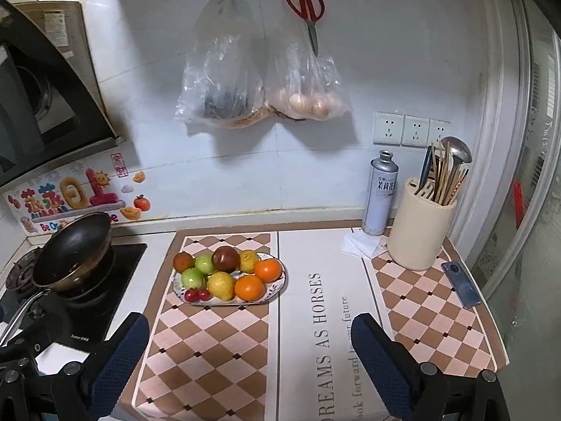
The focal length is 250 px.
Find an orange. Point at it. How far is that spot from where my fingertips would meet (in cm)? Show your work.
Where the fingertips would meet: pixel (251, 312), depth ≈ 12.9 cm
Orange: pixel (249, 287), depth ≈ 52.9 cm
Forward = object depth − fingertip depth = 52.9 − 12.9 = 40.0 cm
Right of the fingertips ≈ 0.0 cm
Down from the fingertips ≈ 5.7 cm
Distance = √(forward² + right² + down²) = √(40.0² + 0.0² + 5.7²) = 40.4 cm
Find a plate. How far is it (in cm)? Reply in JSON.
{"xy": [274, 287], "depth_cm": 57.1}
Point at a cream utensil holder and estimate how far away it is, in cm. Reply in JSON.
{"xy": [420, 227], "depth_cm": 47.9}
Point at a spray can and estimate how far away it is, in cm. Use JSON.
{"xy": [382, 183], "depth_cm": 56.1}
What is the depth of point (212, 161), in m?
0.652
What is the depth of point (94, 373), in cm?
6.7
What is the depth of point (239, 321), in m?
0.530
